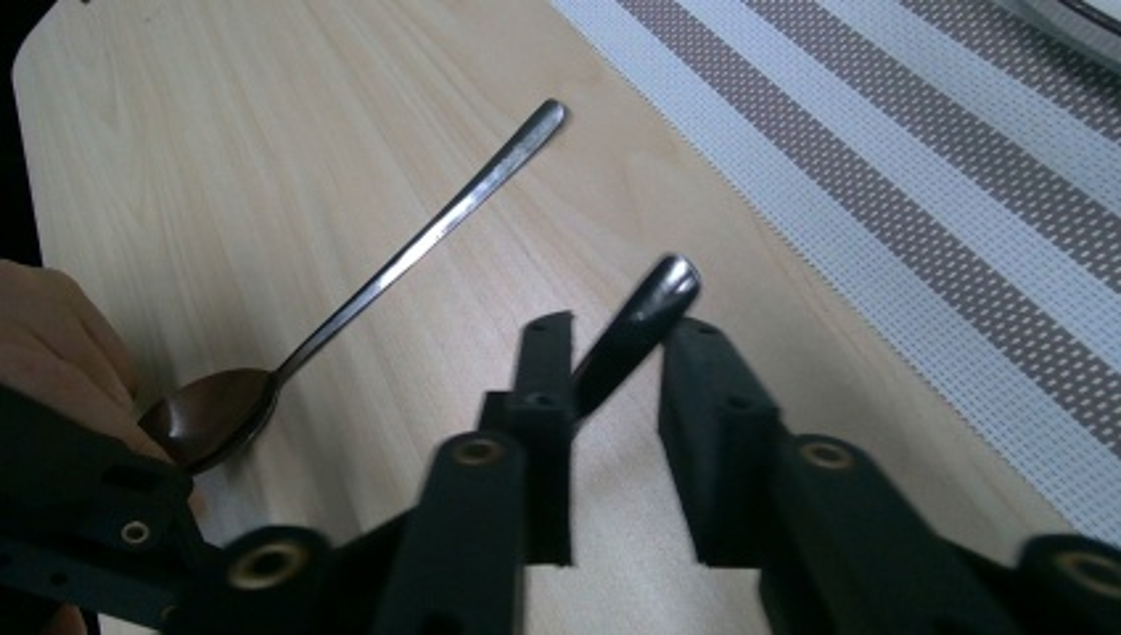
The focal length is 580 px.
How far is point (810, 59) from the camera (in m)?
0.147
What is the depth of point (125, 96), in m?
0.290
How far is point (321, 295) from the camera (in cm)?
20.1
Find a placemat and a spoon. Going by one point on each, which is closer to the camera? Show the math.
Placemat: pixel (905, 125), depth ≈ 13.4 cm
Spoon: pixel (207, 419), depth ≈ 19.4 cm
Compare the depths: 13.4 < 19.4
Closer: placemat
